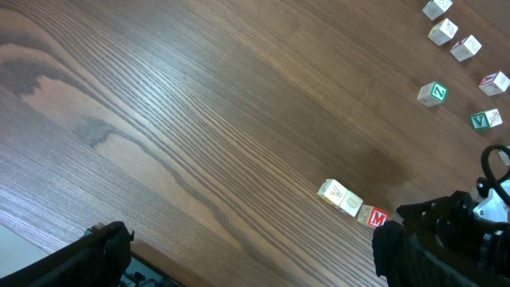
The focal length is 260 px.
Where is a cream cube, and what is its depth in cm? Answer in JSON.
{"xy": [443, 31], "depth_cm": 48.2}
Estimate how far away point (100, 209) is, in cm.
35.9
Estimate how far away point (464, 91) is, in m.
0.505
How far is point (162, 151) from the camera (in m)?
0.385
